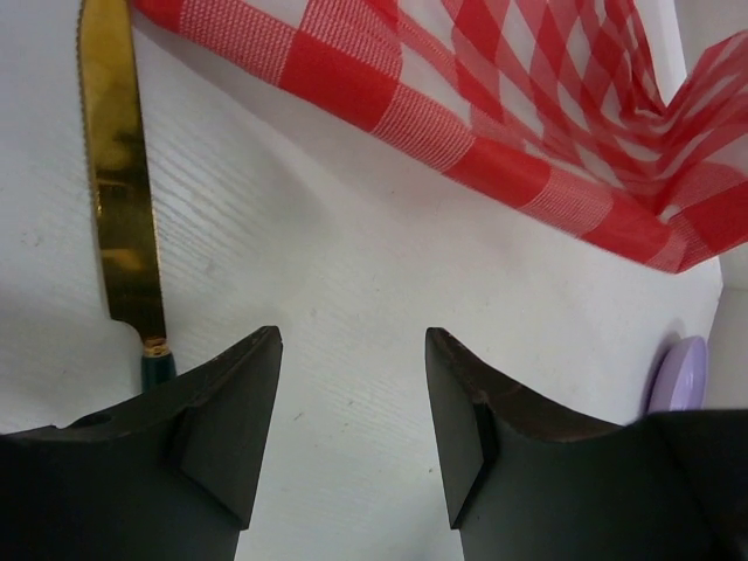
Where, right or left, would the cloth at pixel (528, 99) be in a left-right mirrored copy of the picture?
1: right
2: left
2: left

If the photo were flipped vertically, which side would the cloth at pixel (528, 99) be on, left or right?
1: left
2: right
2: right

